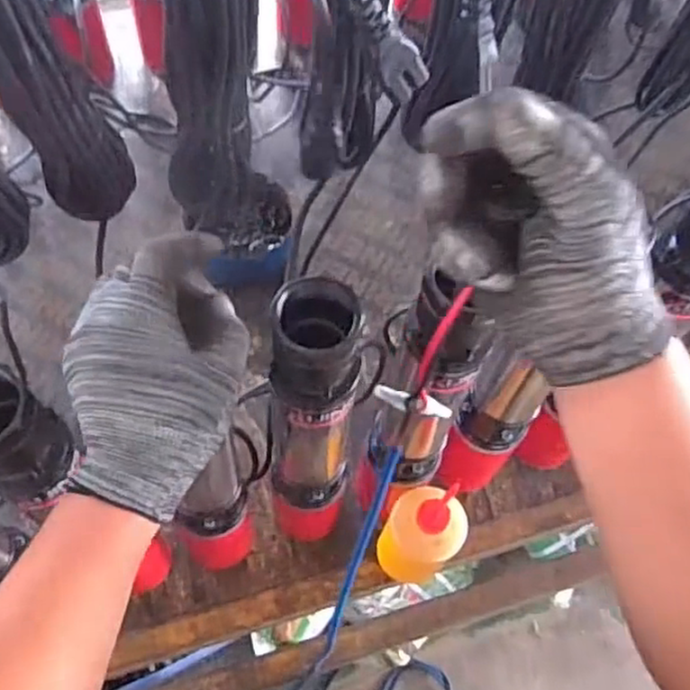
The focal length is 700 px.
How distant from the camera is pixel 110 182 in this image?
1.801 feet

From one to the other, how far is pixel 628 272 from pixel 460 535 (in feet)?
1.357

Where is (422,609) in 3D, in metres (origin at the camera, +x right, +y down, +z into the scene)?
(0.087, 0.297, 0.763)

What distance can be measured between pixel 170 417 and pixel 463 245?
0.563 ft

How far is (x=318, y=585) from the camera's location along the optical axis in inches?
29.77

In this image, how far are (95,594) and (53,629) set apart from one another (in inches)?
1.02

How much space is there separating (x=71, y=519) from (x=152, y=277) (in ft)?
0.436

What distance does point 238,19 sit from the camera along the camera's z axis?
17.14 inches

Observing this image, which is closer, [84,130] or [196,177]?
[84,130]

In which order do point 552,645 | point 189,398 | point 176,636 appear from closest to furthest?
point 189,398 < point 176,636 < point 552,645

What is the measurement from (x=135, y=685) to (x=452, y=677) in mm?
678

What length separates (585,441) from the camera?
14.75 inches

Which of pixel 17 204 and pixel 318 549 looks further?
pixel 318 549

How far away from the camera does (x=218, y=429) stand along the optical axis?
0.378m

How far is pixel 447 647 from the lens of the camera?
150.9 centimetres

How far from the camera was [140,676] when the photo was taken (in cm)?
131.4

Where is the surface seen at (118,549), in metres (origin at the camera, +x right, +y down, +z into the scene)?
(-0.122, 0.110, 0.363)

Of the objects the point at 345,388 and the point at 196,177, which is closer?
the point at 345,388

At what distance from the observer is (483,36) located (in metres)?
0.409

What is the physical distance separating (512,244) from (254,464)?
1.552ft

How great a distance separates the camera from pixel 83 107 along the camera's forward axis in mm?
478

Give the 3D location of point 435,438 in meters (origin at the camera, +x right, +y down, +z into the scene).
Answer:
(0.082, 0.087, 0.640)

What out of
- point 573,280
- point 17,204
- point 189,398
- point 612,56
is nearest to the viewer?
point 573,280
